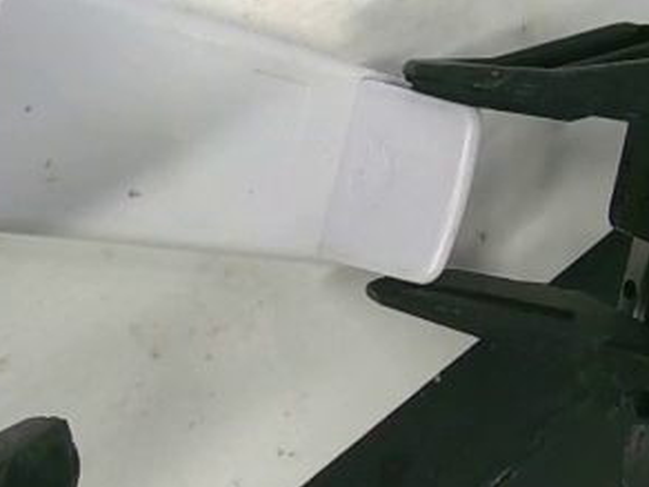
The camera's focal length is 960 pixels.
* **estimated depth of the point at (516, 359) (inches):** 14.2
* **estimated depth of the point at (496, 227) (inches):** 13.1
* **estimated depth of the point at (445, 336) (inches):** 13.0
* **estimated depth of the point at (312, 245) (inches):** 10.1
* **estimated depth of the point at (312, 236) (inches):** 10.1
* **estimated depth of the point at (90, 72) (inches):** 8.2
